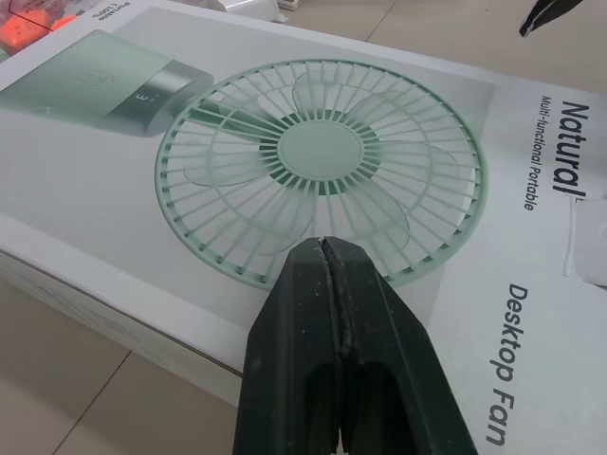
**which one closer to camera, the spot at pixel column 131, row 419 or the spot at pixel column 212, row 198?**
spot at pixel column 212, row 198

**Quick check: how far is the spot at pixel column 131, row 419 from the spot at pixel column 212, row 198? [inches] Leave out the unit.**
4.2

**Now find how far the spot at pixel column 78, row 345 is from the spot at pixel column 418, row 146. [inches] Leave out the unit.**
6.9

